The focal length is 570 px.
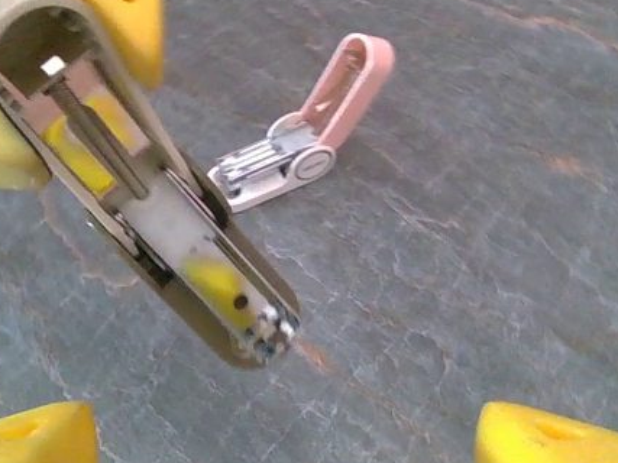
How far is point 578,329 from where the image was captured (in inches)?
10.17

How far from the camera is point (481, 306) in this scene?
10.36 inches

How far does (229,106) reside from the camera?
32.1cm

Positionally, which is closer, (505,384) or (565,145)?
(505,384)

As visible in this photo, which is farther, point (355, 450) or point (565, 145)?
point (565, 145)

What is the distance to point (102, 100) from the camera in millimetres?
97

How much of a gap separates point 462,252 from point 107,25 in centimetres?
22.2

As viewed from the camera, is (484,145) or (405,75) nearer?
(484,145)

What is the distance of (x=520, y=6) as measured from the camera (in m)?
0.366

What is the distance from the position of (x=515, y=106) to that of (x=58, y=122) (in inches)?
11.26

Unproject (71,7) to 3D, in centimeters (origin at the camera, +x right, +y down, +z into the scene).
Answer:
(-3.5, -3.3, 8.1)

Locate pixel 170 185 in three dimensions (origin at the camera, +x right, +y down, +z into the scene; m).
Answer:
(-0.030, -0.010, 0.122)

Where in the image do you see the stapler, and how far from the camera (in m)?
[142, 214], 0.120 m

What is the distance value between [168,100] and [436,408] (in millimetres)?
218

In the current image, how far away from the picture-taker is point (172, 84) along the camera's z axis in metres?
0.329

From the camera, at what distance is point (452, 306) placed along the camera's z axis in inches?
10.36

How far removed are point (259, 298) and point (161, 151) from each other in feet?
0.146

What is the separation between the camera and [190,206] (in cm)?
12.5
